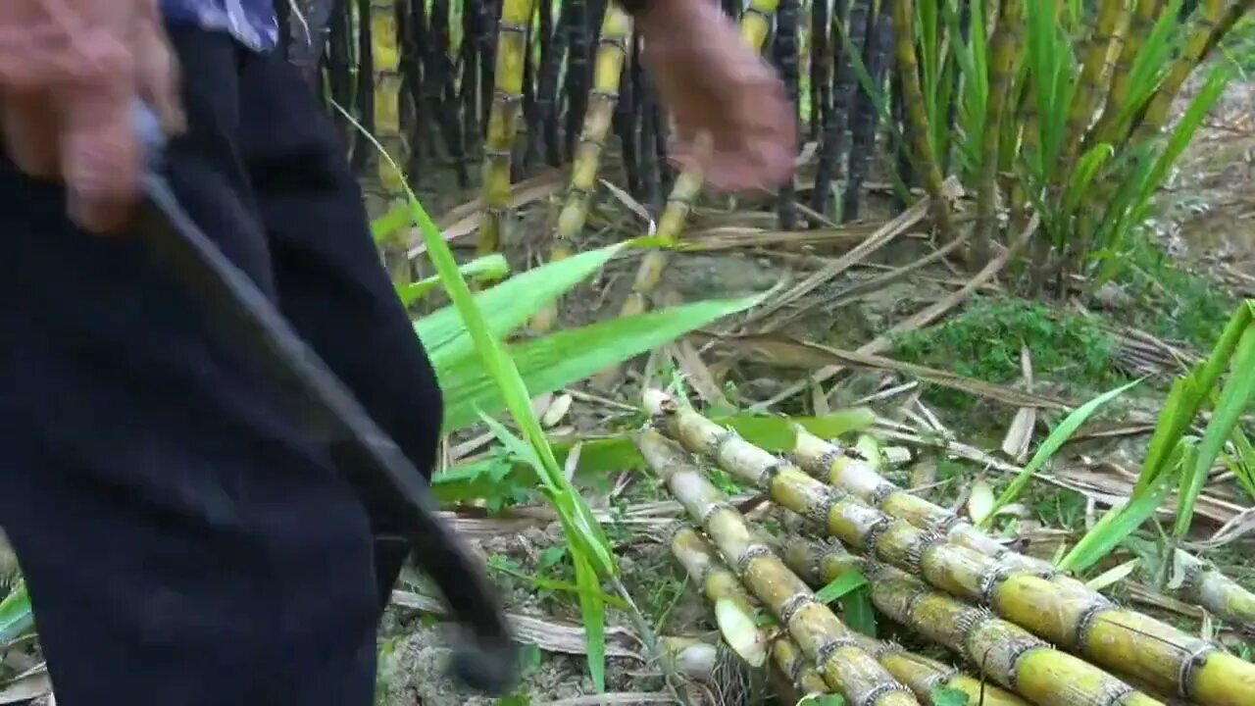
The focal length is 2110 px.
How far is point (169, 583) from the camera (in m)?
1.433
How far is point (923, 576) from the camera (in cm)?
189.7
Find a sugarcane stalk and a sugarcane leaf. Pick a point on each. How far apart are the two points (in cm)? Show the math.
Sugarcane stalk: pixel (897, 500), depth ~ 197.7 cm
Sugarcane leaf: pixel (627, 452), depth ~ 221.6 cm
Offset in the image plane ~ 25.6 cm
Depth offset = 221.6 - 197.7 = 23.9 cm
Total distance = sqrt(offset in the image plane**2 + depth offset**2) = sqrt(25.6**2 + 23.9**2) = 35.0 cm
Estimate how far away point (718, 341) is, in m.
2.692
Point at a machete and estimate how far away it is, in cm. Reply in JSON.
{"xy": [329, 420], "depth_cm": 130.5}
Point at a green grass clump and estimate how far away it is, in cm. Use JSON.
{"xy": [1004, 340], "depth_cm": 270.3}
